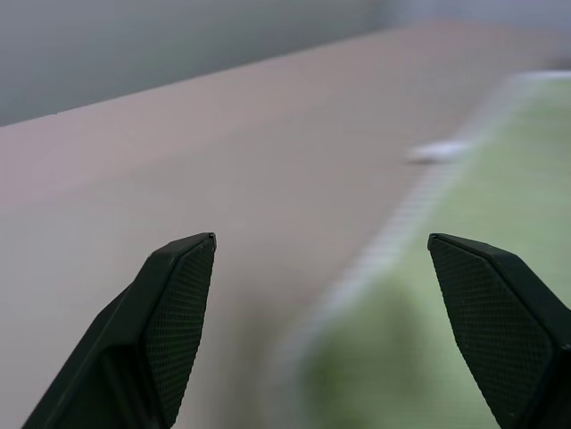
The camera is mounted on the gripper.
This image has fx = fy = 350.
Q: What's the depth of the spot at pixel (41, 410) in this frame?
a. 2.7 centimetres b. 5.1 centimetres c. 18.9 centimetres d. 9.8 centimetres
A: b
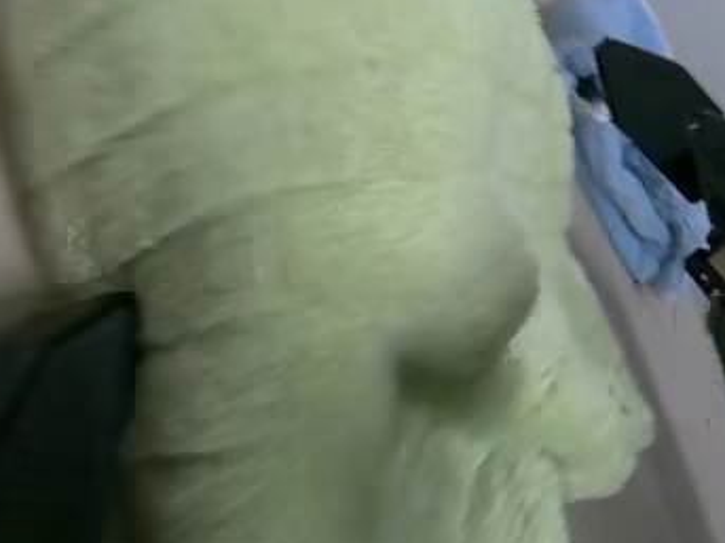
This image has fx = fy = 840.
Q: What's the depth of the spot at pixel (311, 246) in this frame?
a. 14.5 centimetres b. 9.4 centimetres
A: b
